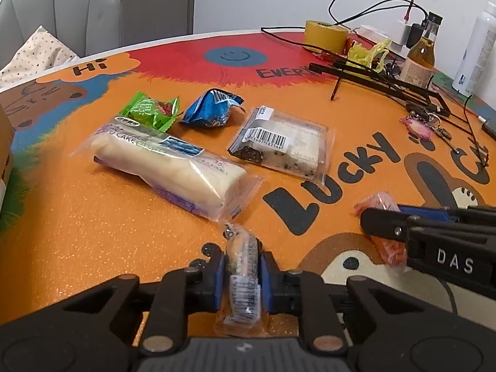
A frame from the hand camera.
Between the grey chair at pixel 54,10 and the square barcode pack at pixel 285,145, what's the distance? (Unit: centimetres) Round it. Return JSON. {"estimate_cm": 98}
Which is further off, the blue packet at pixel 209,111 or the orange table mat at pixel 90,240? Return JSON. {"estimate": "blue packet"}
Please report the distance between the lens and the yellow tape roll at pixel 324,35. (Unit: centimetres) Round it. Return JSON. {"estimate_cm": 44}
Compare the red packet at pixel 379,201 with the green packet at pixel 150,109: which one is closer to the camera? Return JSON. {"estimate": "red packet"}
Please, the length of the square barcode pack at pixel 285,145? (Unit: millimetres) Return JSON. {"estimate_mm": 75}
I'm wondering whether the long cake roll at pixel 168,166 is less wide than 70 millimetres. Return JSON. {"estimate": true}
